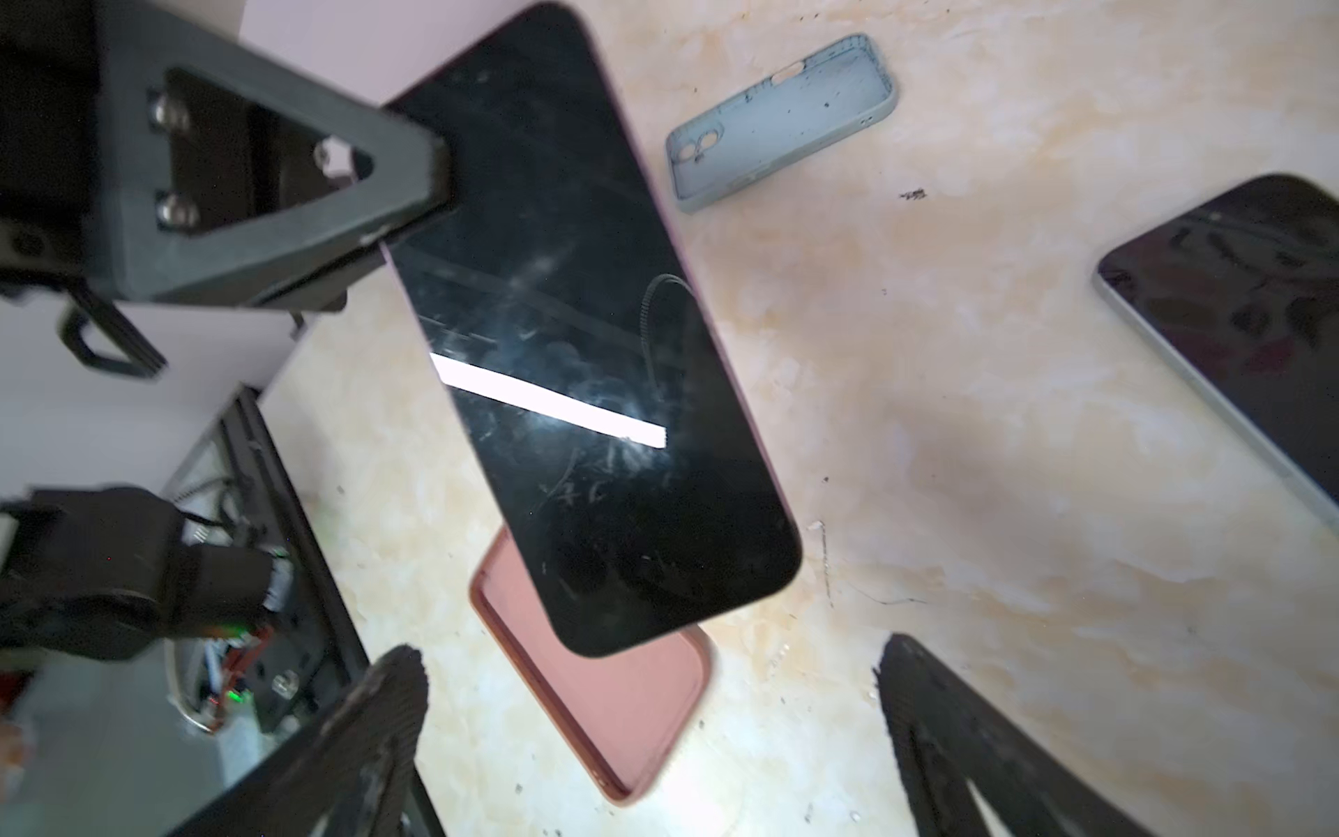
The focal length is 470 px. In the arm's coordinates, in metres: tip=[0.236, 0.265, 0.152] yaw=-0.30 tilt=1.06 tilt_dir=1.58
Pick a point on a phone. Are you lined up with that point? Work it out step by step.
Phone: at (579, 361)
Going straight down, the gripper lands at: (796, 672)
Offset right in the picture: about -0.010 m
Offset up in the picture: about 0.063 m
Picture right, in the arm's axes = (cos(yaw), sin(yaw)) = (cos(-0.30), sin(-0.30)) = (0.955, -0.296)
Picture up, in the arm's axes = (-sin(yaw), cos(yaw)) = (0.296, 0.955)
Move = offset right * picture right + offset up * picture up = -0.010 * (0.955, -0.296) + 0.063 * (0.296, 0.955) = (0.009, 0.063) m
Goal = tip + move = (0.236, 0.265) + (0.009, 0.063) = (0.245, 0.328) m
Distance to move = sqrt(0.009^2 + 0.063^2) = 0.064 m
Lined up (within 0.02 m)? 0.064 >= 0.02, so no
